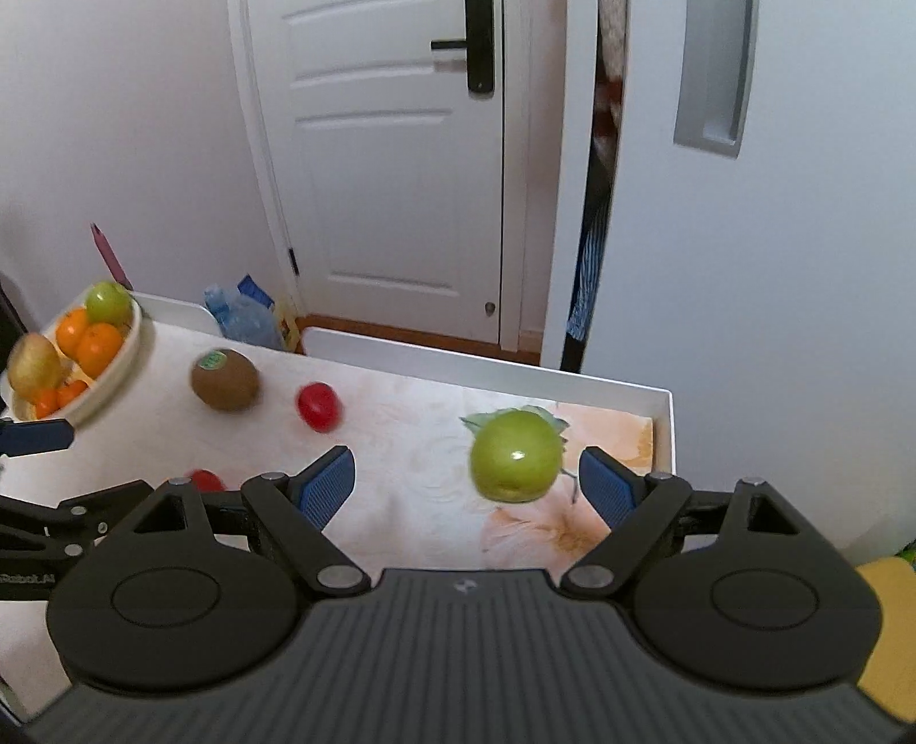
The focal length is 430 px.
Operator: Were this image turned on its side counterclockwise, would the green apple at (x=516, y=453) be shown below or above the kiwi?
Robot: above
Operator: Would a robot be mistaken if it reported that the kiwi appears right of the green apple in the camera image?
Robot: yes
